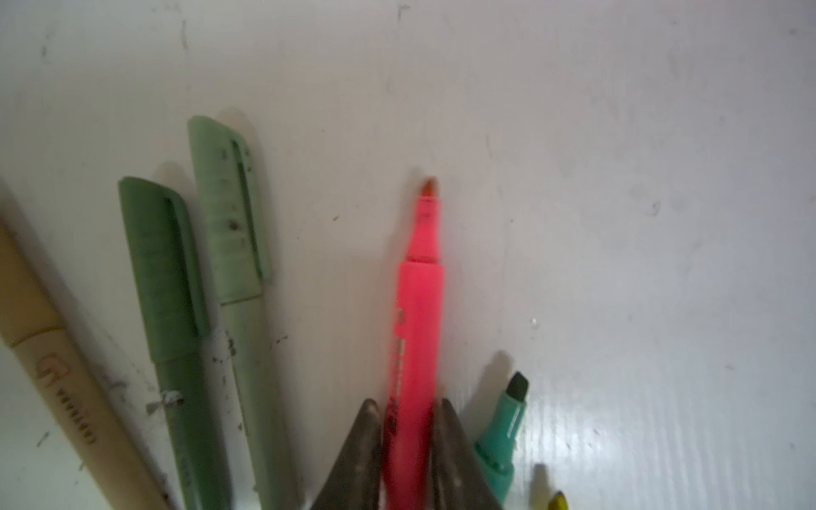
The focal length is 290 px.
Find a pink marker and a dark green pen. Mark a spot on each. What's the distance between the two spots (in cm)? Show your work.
Pink marker: at (409, 411), depth ≈ 8.4 cm
Dark green pen: at (154, 209), depth ≈ 9.3 cm
Gap across the image ≈ 10.1 cm
Depth gap = 9.3 - 8.4 = 0.9 cm
Total distance = √(gap across the image² + depth gap²) = √(10.1² + 0.9²) = 10.1 cm
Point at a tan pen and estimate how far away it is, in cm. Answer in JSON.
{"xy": [72, 381], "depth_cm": 9.7}
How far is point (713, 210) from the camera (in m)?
0.09
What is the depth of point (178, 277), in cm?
9.5
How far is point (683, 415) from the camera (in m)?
0.09
